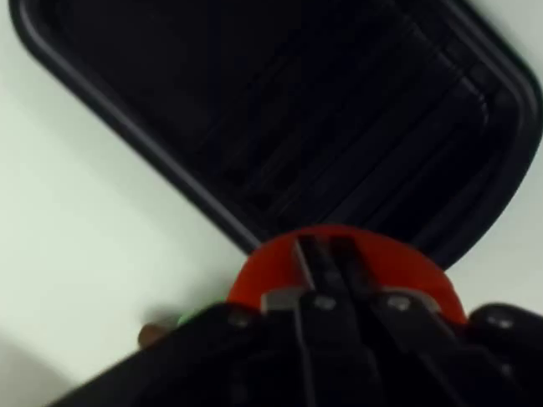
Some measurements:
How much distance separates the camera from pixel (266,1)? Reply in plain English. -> The camera is 30.9 centimetres from pixel (266,1).
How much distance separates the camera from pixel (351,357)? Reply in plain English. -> The camera is 10.4 centimetres from pixel (351,357).
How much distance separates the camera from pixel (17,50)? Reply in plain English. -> The camera is 29.7 centimetres from pixel (17,50).
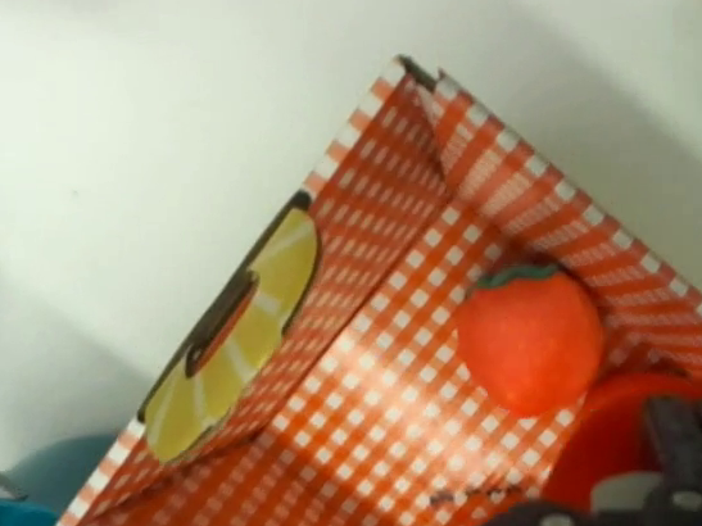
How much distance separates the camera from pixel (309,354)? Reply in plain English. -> The camera is 35.5 centimetres from pixel (309,354).
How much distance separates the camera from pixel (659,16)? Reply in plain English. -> The camera is 34.6 centimetres from pixel (659,16).
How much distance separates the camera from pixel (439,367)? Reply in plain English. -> The camera is 36.5 centimetres from pixel (439,367).
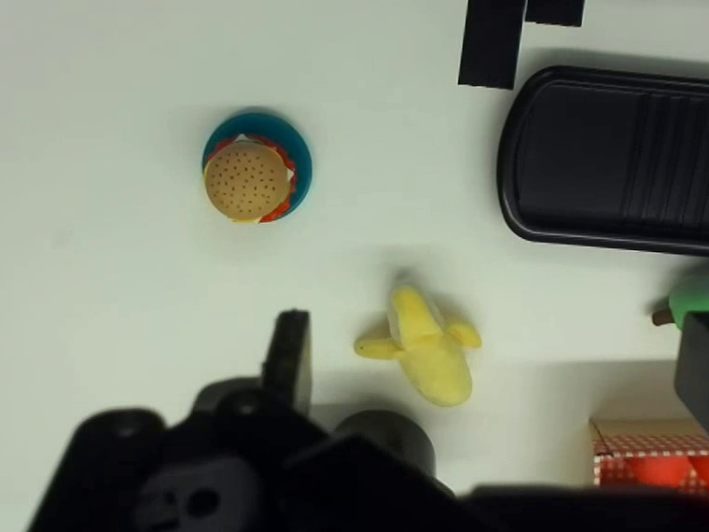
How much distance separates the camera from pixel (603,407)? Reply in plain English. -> The camera is 68.8 centimetres from pixel (603,407).
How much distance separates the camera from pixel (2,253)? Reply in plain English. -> The camera is 65.0 centimetres from pixel (2,253).
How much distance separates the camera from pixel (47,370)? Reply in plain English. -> The camera is 68.2 centimetres from pixel (47,370).
